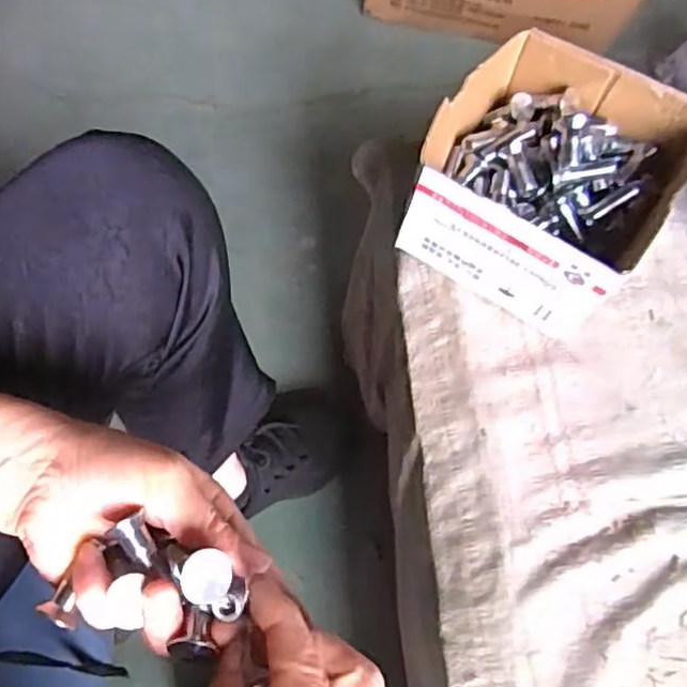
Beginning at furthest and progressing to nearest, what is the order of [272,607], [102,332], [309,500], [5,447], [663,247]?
[309,500] → [663,247] → [102,332] → [5,447] → [272,607]

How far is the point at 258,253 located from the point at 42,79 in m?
0.44

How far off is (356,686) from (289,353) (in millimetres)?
595

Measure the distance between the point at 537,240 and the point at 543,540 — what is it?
0.567ft

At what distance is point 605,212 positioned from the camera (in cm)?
47.5

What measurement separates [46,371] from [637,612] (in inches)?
13.82

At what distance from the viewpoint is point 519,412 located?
45.5 centimetres

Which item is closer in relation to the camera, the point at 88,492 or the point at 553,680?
the point at 88,492

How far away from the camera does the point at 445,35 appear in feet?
3.43

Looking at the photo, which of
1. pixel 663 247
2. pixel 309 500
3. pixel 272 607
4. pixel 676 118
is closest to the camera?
pixel 272 607

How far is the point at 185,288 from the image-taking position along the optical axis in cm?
38.7

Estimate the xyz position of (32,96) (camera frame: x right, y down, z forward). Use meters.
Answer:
(-0.455, -0.356, 0.929)

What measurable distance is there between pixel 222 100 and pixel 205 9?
0.596 ft

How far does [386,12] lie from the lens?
1050 mm

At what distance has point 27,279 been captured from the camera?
0.34 meters

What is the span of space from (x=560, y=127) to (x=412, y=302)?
5.59 inches

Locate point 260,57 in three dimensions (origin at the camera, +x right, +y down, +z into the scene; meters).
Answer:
(-0.139, -0.437, 1.051)

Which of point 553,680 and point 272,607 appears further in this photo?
point 553,680

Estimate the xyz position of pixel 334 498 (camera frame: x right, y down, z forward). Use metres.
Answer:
(-0.018, 0.162, 0.712)

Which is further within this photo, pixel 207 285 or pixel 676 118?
pixel 676 118

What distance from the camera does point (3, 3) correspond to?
103.2cm

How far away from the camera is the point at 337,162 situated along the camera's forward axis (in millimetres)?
974

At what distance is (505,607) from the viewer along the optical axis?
0.39 metres
